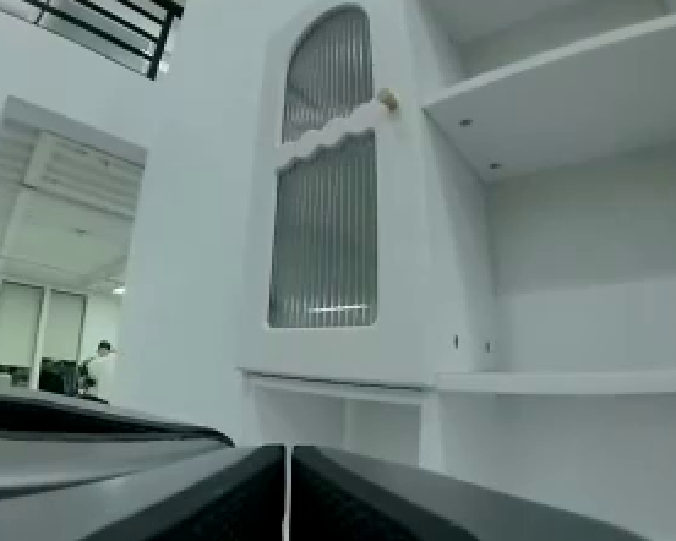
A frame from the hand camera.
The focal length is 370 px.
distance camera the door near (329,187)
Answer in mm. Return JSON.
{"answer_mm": 486}
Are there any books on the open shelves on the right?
No, the visible parts of the shelves on the right are empty.
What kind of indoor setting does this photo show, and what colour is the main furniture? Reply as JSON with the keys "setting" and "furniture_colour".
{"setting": "office-like interior", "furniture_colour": "white"}
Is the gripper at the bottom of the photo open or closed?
The gripper is closed, or very nearly so, with only a thin gap between its fingers.
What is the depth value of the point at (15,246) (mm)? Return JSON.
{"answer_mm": 3256}
